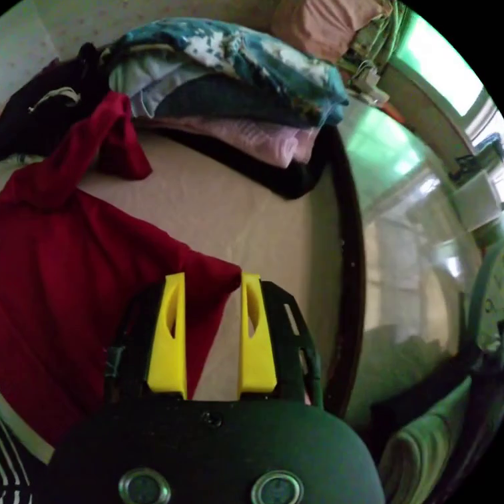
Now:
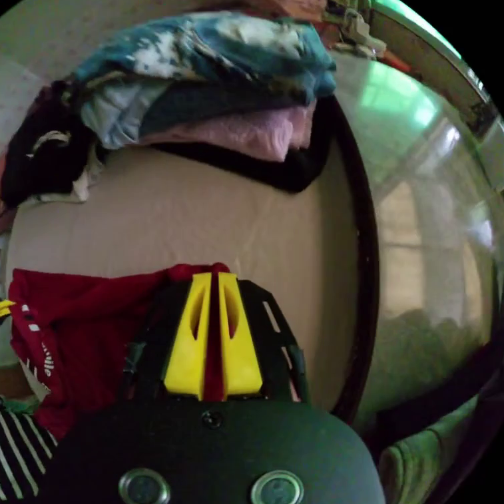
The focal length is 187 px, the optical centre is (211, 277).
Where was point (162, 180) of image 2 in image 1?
[161, 163]
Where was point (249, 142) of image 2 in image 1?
[257, 146]
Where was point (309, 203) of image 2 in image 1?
[301, 210]
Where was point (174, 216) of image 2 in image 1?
[169, 198]
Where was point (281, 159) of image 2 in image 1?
[285, 166]
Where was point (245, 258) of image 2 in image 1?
[237, 249]
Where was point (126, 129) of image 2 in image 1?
[147, 101]
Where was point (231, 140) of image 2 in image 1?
[241, 141]
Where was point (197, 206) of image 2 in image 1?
[194, 192]
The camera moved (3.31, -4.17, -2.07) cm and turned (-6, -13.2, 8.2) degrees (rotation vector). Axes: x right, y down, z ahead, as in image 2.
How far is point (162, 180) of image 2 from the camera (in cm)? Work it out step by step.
Same point in image 1: (161, 163)
Lens distortion: too large to triangulate
Depth by eye: about 27.5 cm
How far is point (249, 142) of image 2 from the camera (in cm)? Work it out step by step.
Same point in image 1: (257, 146)
Lens distortion: too large to triangulate
Depth by eye: about 19.7 cm
